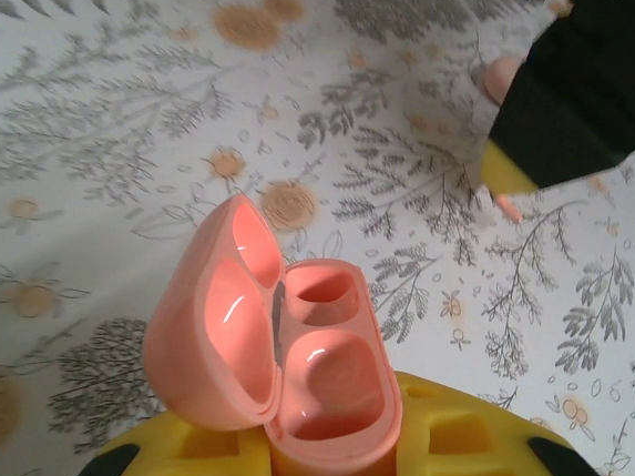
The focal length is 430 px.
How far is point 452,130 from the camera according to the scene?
0.290m

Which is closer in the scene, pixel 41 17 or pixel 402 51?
pixel 41 17

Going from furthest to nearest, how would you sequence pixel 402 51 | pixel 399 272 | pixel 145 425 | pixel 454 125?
pixel 402 51 > pixel 454 125 > pixel 399 272 > pixel 145 425

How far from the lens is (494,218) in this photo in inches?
10.16

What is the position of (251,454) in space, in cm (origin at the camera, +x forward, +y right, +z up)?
(6.2, -0.9, -3.1)

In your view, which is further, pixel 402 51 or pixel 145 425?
pixel 402 51

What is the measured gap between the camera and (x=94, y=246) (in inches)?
7.14

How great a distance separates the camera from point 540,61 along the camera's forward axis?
0.594ft

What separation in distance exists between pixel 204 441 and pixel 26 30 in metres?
0.256

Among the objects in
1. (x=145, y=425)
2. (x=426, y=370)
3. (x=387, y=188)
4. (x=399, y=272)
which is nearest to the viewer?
(x=145, y=425)

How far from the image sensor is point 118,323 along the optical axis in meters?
0.169

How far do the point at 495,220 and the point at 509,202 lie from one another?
0.019 m

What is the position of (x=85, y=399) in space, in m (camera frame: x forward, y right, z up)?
(0.153, -0.082, -0.057)

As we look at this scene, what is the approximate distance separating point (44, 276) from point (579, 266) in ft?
0.919

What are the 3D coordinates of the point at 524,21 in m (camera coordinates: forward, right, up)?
(0.412, 0.202, 0.211)

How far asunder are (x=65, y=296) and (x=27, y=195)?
51 mm

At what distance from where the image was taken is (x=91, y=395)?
0.504ft

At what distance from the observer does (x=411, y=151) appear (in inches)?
10.54

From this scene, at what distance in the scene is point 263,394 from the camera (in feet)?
0.206

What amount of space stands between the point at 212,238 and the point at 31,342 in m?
0.124

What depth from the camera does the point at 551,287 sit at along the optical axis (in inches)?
9.54

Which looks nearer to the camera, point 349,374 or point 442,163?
point 349,374
